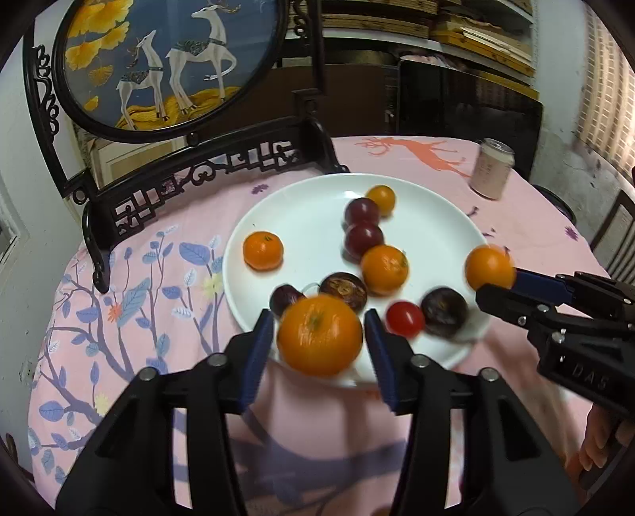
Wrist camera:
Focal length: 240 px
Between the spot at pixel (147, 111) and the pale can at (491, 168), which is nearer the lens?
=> The spot at pixel (147, 111)
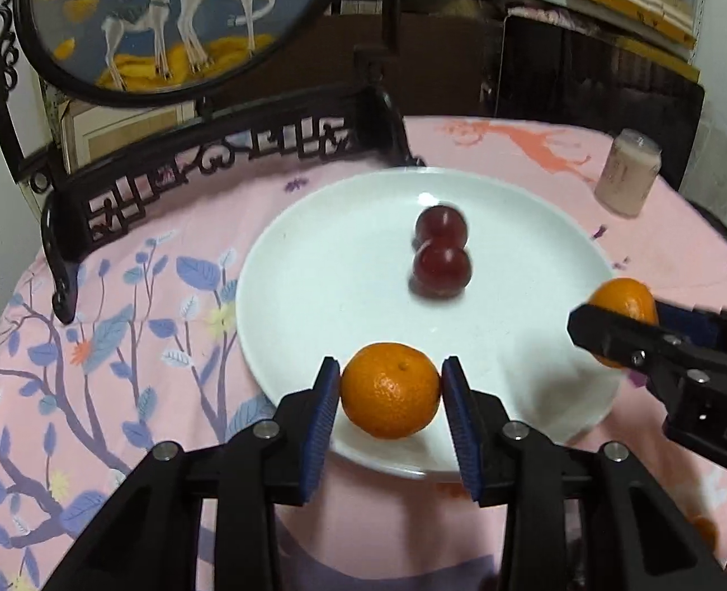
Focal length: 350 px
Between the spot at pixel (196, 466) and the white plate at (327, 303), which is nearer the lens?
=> The spot at pixel (196, 466)
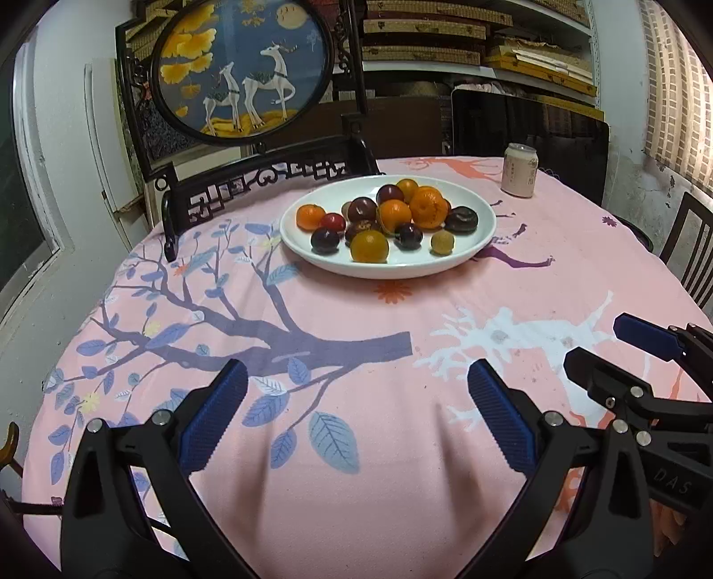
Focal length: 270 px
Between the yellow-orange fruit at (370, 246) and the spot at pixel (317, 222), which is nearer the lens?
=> The yellow-orange fruit at (370, 246)
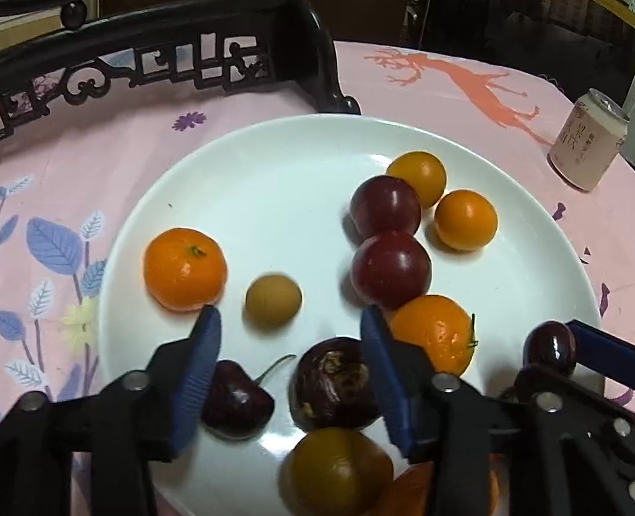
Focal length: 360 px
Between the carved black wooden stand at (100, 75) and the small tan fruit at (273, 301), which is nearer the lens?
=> The small tan fruit
